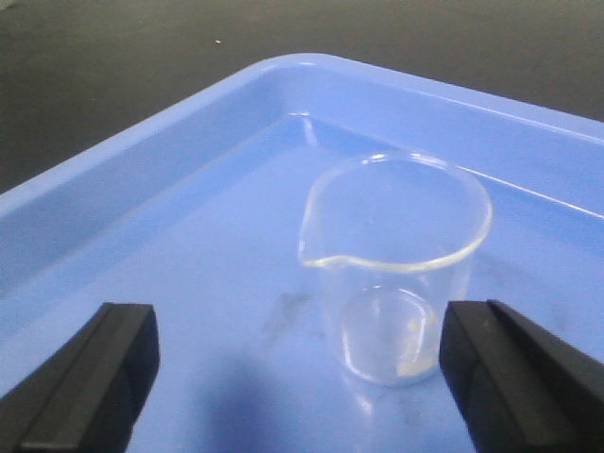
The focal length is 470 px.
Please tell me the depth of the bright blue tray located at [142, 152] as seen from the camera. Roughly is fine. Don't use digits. twenty-two centimetres
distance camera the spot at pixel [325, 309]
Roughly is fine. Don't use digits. eighteen centimetres
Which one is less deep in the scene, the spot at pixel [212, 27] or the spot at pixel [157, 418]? the spot at pixel [157, 418]
